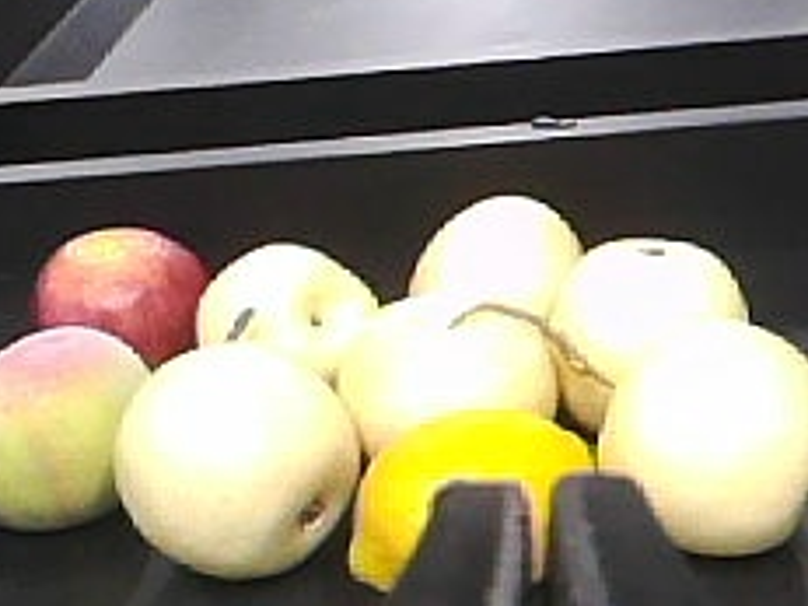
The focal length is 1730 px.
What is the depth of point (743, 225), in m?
0.835
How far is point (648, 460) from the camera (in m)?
0.586
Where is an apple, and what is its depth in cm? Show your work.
Pixel: (239, 446)
Edges: (117, 460), (358, 460)
Apparent span = 358 - 117 = 241 px
Physical span ~ 8.5 cm
Depth = focal length * physical span / apparent span = 1730 * 8.5 / 241 = 61.0 cm
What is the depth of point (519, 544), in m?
0.104
